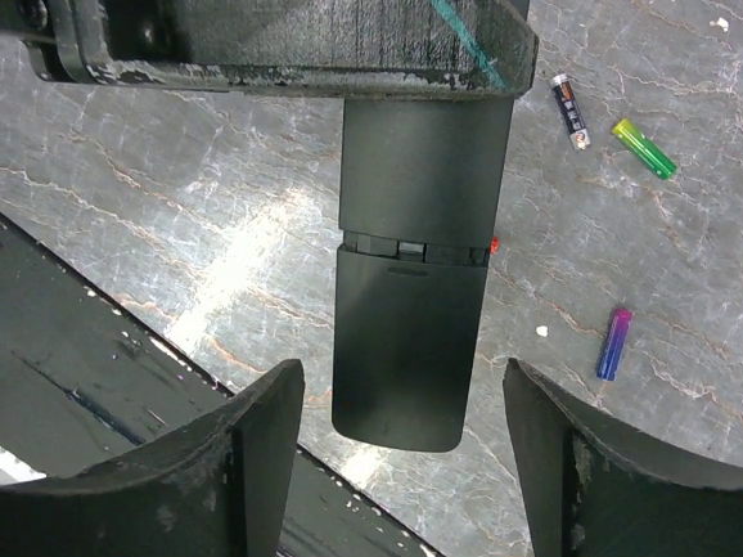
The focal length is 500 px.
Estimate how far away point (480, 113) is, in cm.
10.8
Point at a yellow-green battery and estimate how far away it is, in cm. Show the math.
Position in the image: (626, 131)
Edge pixels: (617, 123), (670, 174)
Span in the image = sqrt((670 - 617)^2 + (174 - 123)^2) = 74 px
Real span: about 4.2 cm
Distance = focal length * real span / span in the image = 500 * 4.2 / 74 = 28.4 cm
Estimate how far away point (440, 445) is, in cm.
13.8
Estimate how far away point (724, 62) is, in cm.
28.7
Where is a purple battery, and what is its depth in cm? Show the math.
Position in the image: (621, 318)
Edge pixels: (603, 379), (624, 309)
Span in the image = sqrt((624 - 603)^2 + (379 - 309)^2) = 73 px
Real span: about 4.3 cm
Distance = focal length * real span / span in the image = 500 * 4.3 / 73 = 29.5 cm
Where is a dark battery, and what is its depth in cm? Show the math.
Position in the image: (561, 86)
Edge pixels: (557, 75), (583, 149)
Span in the image = sqrt((583 - 557)^2 + (149 - 75)^2) = 78 px
Real span: about 4.4 cm
Distance = focal length * real span / span in the image = 500 * 4.4 / 78 = 28.2 cm
